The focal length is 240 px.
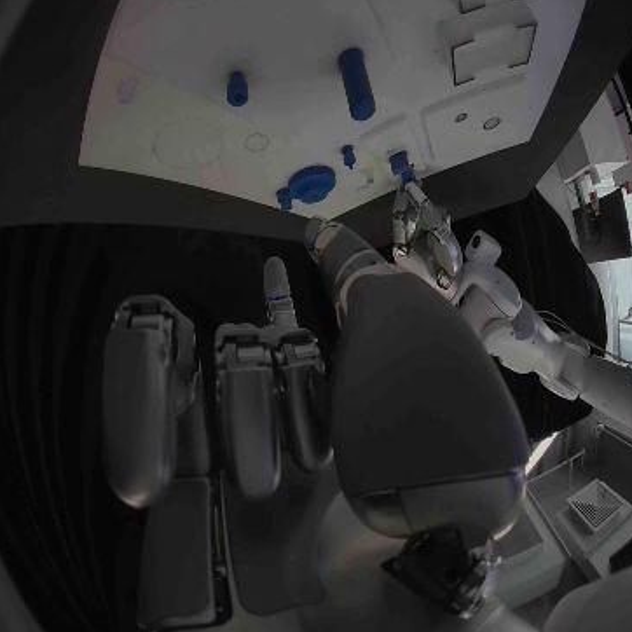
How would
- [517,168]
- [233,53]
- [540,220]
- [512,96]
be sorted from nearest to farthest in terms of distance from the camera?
[233,53] < [512,96] < [517,168] < [540,220]

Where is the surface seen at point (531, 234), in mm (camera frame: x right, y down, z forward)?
(1233, -365, 948)

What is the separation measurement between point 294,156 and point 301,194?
0.050m

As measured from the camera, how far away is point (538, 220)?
3.019ft

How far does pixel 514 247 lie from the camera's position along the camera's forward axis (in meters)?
1.000

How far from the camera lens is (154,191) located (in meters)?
0.213

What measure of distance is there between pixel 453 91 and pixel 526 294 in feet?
4.370

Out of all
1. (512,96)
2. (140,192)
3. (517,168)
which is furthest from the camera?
(517,168)

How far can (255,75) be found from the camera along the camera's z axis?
0.370ft

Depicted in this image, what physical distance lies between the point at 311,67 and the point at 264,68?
0.098ft

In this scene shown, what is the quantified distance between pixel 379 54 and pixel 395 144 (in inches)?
4.87

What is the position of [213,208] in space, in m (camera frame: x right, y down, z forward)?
(-0.142, -0.116, 0.293)

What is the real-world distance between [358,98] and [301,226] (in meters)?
0.346

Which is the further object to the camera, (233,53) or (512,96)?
(512,96)

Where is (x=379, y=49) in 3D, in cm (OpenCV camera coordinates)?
(3.7, -13.5, 10.6)

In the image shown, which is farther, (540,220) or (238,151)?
(540,220)

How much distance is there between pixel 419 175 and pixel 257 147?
252 mm

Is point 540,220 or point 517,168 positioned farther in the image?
point 540,220

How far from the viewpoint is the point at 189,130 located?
5.97 inches

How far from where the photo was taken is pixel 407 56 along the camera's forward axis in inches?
4.79

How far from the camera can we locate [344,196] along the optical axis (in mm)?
352

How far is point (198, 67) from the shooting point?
0.311 ft

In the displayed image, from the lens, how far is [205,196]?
0.841 feet
